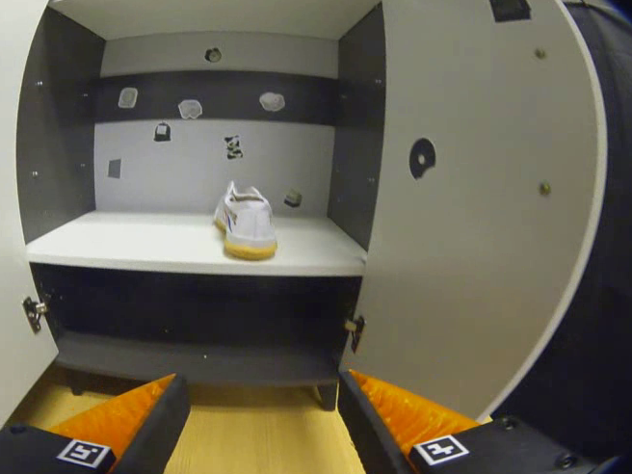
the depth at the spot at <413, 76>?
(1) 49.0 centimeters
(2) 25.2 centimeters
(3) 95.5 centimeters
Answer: 2
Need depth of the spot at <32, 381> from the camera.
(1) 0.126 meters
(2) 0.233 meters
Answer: 2
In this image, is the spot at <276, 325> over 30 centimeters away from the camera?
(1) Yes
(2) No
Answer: 1
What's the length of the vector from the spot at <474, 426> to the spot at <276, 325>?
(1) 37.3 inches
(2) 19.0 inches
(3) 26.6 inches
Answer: 2
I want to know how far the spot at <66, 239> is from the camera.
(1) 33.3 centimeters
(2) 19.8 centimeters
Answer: 1
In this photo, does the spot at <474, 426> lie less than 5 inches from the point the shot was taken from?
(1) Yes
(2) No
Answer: 1
